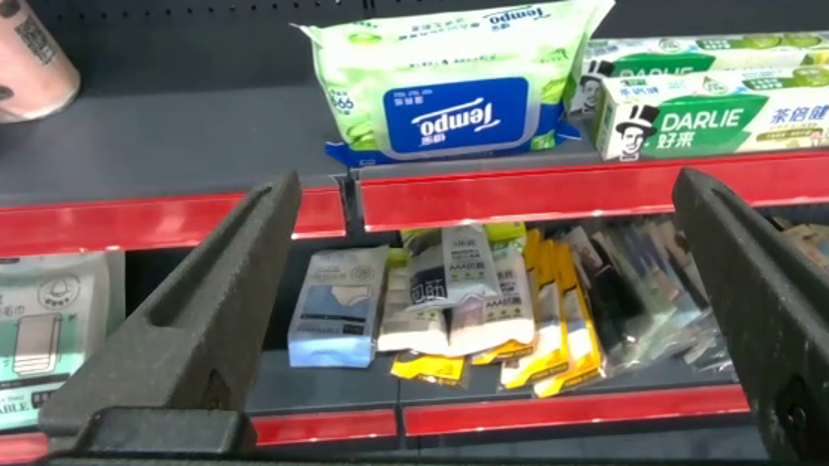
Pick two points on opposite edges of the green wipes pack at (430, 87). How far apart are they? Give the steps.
Actual size ≈ 17.6 cm
Opposite edges: (327, 99), (579, 70)
Size in the image = √((579 − 327)² + (99 − 70)²) = 254 px
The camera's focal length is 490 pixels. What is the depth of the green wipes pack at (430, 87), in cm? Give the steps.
Depth = focal length × actual size ÷ size in the image = 490 × 17.6 ÷ 254 = 34.0 cm
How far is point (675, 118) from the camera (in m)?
0.35
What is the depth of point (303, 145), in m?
0.40
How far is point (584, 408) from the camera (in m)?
0.79
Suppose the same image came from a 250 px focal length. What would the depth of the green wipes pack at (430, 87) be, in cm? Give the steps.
Depth = focal length × actual size ÷ size in the image = 250 × 17.6 ÷ 254 = 17.3 cm
